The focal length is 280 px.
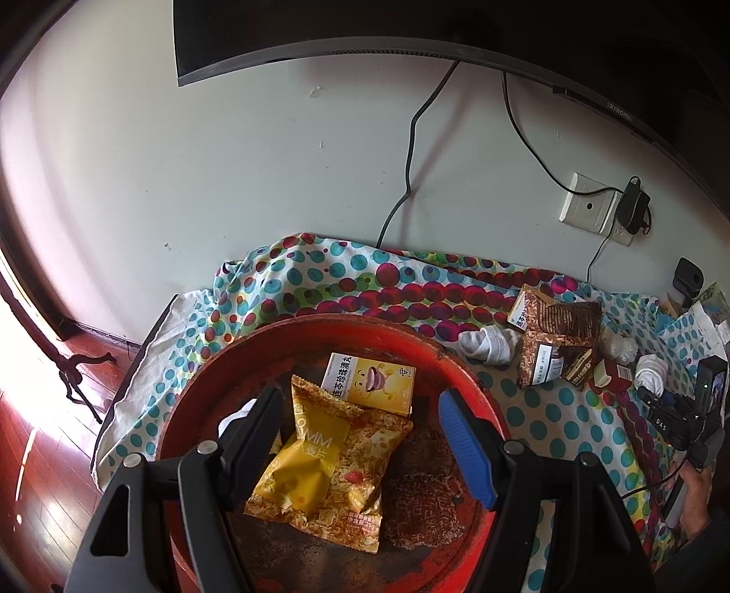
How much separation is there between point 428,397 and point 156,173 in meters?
0.583

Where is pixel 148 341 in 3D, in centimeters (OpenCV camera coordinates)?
(-48.6, 6.2, 50.6)

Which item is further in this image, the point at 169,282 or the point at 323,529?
the point at 169,282

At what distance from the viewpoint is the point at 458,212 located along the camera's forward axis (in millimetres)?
373

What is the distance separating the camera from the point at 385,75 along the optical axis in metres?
0.248

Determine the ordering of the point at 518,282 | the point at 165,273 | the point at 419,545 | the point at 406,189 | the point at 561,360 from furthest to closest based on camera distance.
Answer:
the point at 165,273 > the point at 518,282 > the point at 406,189 > the point at 561,360 > the point at 419,545

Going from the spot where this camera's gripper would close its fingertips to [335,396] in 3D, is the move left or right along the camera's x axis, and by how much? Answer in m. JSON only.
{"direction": "left", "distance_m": 0.022}

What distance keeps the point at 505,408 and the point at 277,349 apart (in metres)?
0.265

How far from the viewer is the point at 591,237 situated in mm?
337

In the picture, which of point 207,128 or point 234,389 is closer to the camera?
point 234,389

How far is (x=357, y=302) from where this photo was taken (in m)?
0.376

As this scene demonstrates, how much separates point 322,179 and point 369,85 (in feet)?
0.511

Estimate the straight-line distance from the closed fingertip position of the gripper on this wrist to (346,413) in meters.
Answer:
0.125

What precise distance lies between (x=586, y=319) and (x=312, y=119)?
42.5cm

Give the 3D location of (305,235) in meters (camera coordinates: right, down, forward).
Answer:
(-0.087, -0.126, 0.431)

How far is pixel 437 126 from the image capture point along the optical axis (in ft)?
0.947

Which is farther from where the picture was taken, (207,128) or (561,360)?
(207,128)

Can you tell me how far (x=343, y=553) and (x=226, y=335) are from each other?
34.1cm

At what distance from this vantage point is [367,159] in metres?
0.340

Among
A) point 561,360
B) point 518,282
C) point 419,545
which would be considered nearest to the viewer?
point 419,545

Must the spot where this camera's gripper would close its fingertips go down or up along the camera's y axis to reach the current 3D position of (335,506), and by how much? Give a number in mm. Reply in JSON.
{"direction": "down", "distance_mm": 128}

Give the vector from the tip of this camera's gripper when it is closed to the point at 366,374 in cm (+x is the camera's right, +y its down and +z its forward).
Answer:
(0.7, 2.3, 13.6)

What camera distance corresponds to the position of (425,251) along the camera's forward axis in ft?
1.416

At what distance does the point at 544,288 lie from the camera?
402 mm

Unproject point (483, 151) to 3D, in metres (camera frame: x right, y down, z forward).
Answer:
(0.163, -0.215, 0.299)

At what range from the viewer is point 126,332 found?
0.872 meters

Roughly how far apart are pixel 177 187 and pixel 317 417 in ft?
1.544
